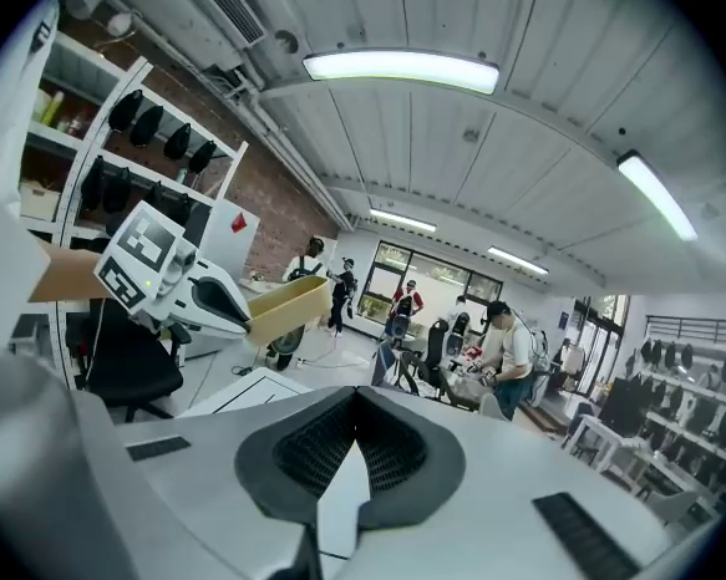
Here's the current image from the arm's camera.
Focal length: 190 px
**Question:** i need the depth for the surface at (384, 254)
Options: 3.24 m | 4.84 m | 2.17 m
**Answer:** 4.84 m

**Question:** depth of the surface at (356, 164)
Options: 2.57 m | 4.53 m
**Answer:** 2.57 m

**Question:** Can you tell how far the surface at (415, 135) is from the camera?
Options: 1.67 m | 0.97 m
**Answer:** 1.67 m

